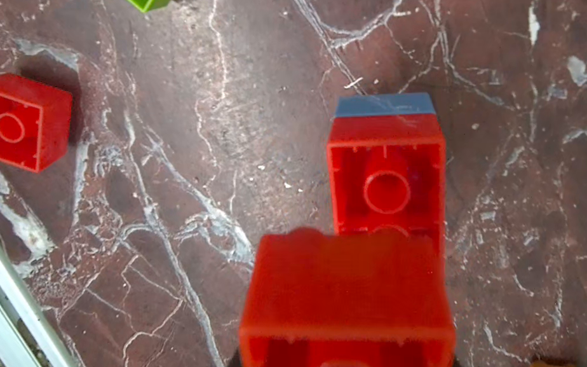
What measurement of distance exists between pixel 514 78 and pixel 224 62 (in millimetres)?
130

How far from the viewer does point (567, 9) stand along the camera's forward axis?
157mm

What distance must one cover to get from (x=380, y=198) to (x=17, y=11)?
18.8 cm

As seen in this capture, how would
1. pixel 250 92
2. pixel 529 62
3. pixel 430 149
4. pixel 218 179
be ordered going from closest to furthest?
pixel 430 149 → pixel 529 62 → pixel 250 92 → pixel 218 179

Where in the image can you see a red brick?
(344,345)

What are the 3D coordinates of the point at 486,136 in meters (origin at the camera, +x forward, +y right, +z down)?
(0.187, 0.089, -0.021)

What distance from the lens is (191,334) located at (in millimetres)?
273

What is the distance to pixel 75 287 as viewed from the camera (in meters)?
0.272

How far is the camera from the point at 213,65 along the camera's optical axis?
0.644 ft

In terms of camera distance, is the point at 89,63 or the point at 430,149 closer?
the point at 430,149

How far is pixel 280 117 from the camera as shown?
202 millimetres

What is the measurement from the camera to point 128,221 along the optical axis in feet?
0.804

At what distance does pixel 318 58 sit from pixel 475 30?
0.226 feet

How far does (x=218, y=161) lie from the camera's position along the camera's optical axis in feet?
0.717

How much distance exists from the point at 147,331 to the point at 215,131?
12.9 cm

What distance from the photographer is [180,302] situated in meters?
0.264

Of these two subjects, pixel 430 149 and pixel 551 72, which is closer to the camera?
pixel 430 149

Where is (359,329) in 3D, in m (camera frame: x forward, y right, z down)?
(0.067, 0.010, 0.019)
